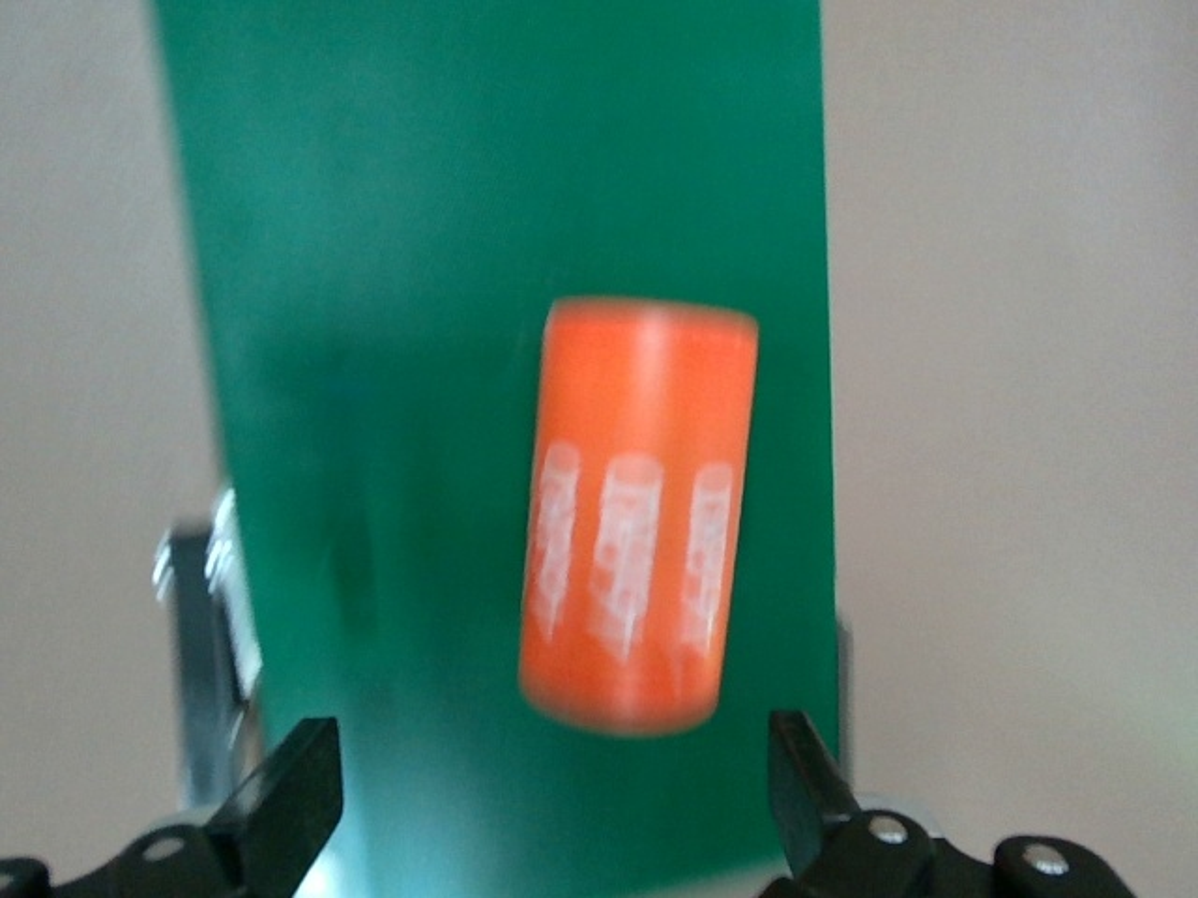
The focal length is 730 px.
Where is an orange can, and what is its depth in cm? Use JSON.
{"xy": [646, 378], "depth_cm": 14.8}
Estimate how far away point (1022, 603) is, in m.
0.30
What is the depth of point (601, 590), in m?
0.15
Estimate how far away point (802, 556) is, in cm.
19.4
